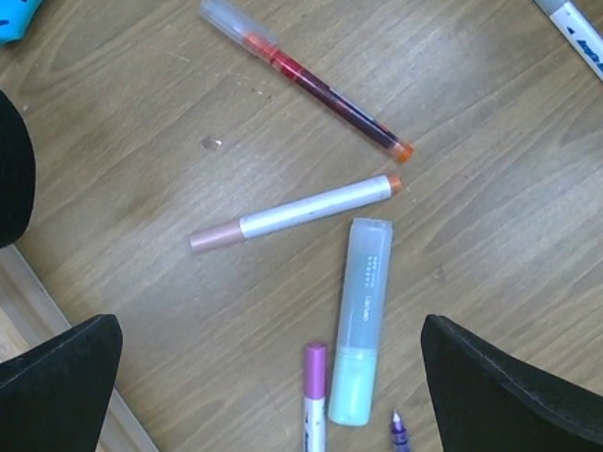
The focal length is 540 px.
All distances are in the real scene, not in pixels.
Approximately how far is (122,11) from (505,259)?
0.261 m

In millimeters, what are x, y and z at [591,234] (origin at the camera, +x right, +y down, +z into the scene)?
(168, 5, 314)

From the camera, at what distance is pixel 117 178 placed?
0.313 metres

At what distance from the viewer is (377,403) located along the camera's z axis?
31.8 cm

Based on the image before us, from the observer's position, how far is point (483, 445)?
0.334ft

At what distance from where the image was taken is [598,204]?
31.3cm

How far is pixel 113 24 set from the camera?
1.017 feet

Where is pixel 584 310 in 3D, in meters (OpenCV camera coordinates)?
(0.166, 0.050, 0.315)

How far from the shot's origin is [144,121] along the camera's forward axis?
12.28 inches

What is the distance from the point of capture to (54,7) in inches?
12.19

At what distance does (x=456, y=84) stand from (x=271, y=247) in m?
0.140

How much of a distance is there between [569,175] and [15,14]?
31.5 cm

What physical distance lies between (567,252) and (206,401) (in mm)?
230

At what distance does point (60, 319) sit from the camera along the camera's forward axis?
30.9 cm

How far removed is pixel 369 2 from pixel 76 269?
22.8 cm

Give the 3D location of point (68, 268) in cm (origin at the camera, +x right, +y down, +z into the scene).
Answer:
(-13.8, 2.5, 31.5)

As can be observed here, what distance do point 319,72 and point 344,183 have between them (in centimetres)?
6.4

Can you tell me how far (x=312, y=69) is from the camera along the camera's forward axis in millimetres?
311
